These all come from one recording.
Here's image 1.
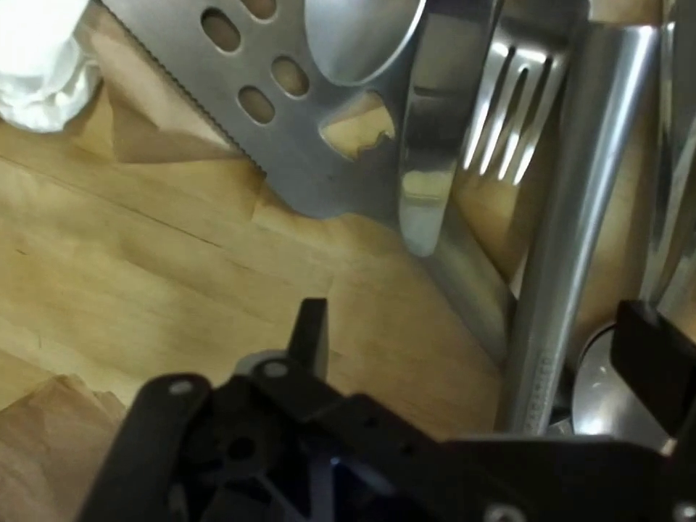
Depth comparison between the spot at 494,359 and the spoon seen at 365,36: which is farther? The spot at 494,359.
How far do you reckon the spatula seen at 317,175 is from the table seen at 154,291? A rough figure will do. 4 inches.
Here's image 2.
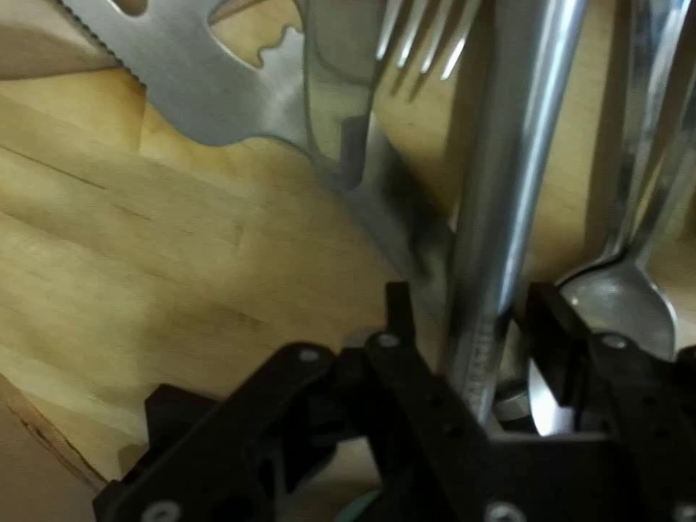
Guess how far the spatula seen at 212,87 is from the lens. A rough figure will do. 7 inches.
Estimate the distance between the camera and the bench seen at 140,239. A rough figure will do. 8 inches.
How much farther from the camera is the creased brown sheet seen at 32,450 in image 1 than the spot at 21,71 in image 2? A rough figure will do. 6 inches.
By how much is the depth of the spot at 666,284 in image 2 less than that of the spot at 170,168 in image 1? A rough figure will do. 2 inches.
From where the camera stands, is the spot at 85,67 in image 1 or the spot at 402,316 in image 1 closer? The spot at 85,67 in image 1.
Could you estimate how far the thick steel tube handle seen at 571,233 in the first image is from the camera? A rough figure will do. 7 inches.
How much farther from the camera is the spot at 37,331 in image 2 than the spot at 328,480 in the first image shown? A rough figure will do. 5 inches.
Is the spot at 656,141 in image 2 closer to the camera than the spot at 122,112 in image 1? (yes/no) Yes.
